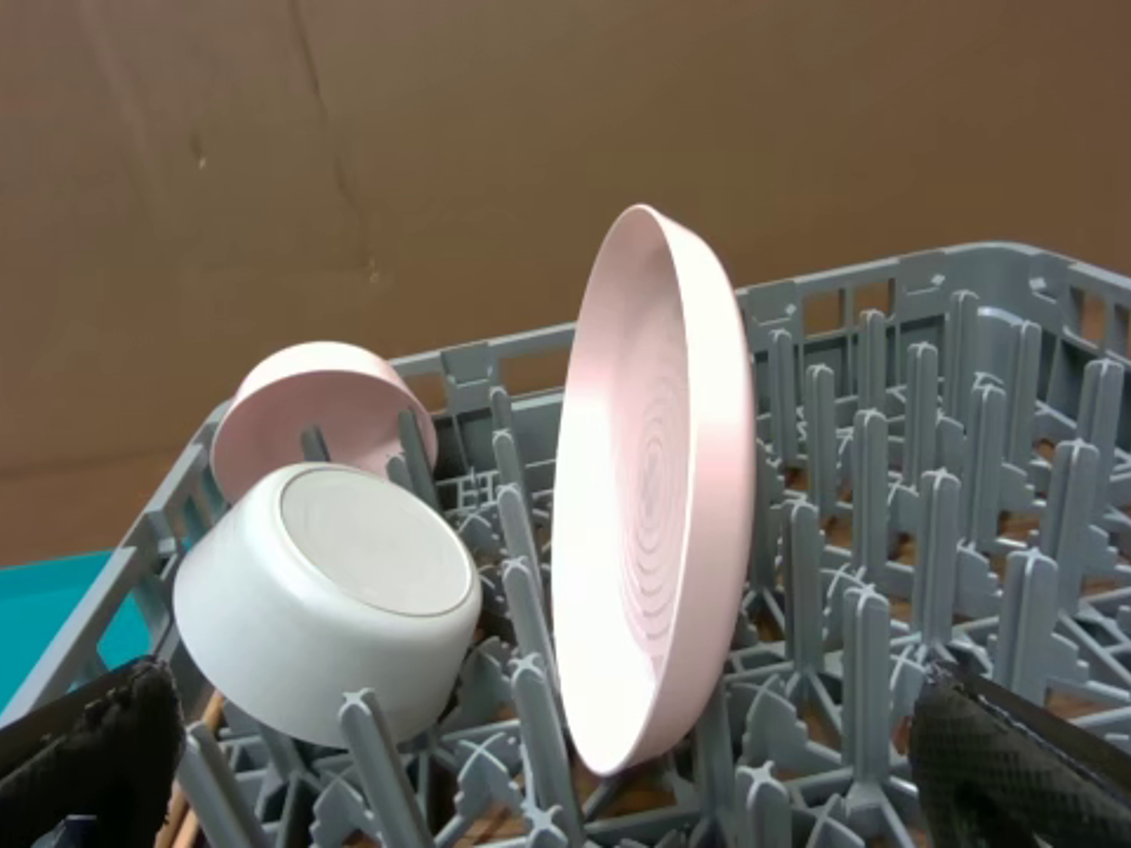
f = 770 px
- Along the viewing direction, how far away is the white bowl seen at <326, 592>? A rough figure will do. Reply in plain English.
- In this image, the depth of the white bowl seen at <326, 592> is roughly 10 in.
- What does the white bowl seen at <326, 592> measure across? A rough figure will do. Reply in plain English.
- The estimated width of the white bowl seen at <326, 592> is 4 in.
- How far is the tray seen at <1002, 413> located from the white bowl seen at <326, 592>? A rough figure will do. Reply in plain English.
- distance from the tray seen at <1002, 413> to the white bowl seen at <326, 592> is roughly 13 in
